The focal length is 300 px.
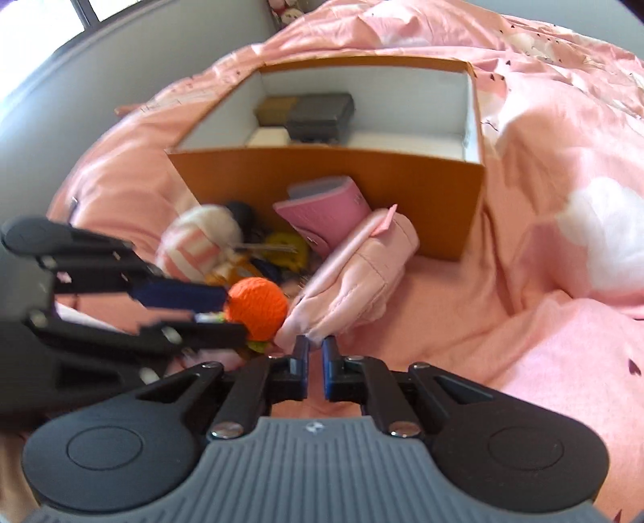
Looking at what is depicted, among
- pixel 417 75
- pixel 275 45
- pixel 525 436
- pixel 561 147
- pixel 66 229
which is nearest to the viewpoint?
pixel 525 436

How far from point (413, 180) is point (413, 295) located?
0.101 metres

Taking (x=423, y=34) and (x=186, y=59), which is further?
(x=186, y=59)

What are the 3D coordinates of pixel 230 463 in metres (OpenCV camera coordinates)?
(-0.016, 0.035, 0.045)

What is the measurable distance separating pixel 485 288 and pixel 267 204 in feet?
0.715

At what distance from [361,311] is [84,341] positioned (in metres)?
0.144

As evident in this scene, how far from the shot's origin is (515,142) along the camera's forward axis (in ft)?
0.886

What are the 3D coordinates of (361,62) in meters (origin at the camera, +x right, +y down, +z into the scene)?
(0.056, -0.266, 0.313)

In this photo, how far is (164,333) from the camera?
11.9 cm

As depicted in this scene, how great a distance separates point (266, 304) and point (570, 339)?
0.656 ft

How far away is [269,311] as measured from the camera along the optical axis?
0.600ft

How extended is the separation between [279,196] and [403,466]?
256 millimetres

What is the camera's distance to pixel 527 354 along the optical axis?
166 millimetres

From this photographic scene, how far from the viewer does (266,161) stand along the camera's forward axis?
0.237 metres

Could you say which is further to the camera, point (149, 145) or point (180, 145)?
point (149, 145)

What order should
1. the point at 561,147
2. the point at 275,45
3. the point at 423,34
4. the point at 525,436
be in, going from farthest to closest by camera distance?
the point at 275,45 → the point at 423,34 → the point at 561,147 → the point at 525,436

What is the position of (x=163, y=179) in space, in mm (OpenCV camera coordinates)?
(-197, -118, 337)

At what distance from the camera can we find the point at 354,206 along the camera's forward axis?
0.752 ft

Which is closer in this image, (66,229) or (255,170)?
(66,229)

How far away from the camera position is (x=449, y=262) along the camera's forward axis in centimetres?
26.2

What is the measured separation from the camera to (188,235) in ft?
0.815

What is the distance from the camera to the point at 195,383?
7.3cm

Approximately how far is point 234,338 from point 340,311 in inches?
2.36
